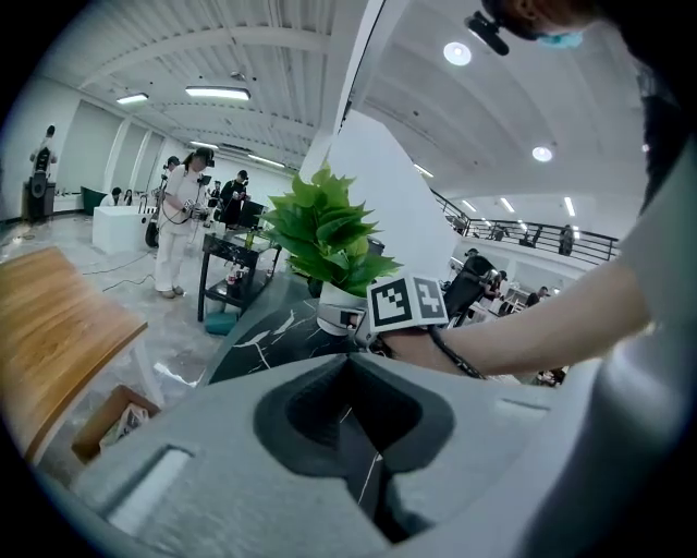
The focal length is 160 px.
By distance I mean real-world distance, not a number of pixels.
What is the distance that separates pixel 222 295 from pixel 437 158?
8.35 meters

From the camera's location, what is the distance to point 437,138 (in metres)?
4.64

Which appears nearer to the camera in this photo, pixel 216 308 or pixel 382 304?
pixel 382 304

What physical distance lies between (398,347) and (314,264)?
168 mm

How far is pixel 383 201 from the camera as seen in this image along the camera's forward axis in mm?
3300

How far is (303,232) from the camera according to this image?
22.1 cm

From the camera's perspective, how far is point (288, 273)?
2.69 meters

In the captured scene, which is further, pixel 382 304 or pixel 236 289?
pixel 236 289

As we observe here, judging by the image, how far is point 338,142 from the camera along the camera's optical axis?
9.301ft

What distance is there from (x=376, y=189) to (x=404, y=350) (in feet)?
11.89

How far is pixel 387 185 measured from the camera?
324.5cm

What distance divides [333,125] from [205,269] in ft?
8.02

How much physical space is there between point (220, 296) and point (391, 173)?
376.9cm

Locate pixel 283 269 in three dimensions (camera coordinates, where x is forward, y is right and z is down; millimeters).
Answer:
(2717, -1120, -118)

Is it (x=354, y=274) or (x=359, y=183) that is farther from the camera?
(x=359, y=183)

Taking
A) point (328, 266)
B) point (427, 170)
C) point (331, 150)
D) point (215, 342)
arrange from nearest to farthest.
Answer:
point (328, 266) < point (215, 342) < point (331, 150) < point (427, 170)

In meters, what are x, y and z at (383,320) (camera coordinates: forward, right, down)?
(0.195, 0.043, 0.054)

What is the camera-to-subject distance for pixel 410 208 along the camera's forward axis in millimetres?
3491

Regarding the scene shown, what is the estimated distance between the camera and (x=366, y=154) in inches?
118.25

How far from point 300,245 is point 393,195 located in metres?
3.70

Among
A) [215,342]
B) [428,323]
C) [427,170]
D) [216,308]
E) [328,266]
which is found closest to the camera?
[428,323]

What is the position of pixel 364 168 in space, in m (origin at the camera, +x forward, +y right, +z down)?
(3.062, 0.323, -2.258)

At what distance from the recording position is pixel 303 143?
3.12 metres
